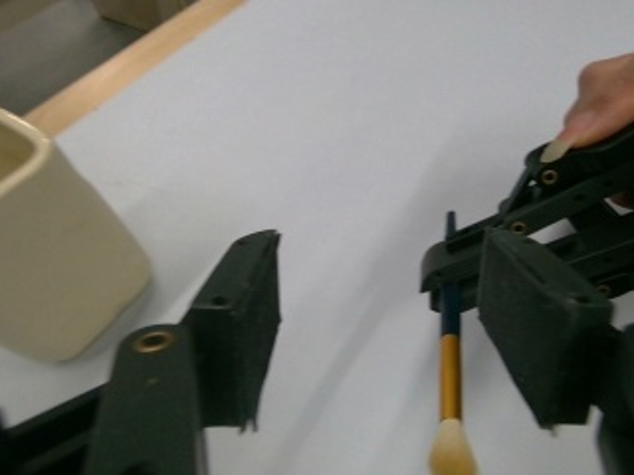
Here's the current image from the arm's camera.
closer one (pixel (401, 226), pixel (209, 30)): pixel (401, 226)
deeper of pixel (458, 313) and pixel (288, 78): pixel (288, 78)
pixel (371, 359) or pixel (627, 337) nearer camera: pixel (627, 337)
pixel (252, 161) z distance from camera: 32.4 cm
range pixel (209, 30) to pixel (627, 337): 47.8 cm
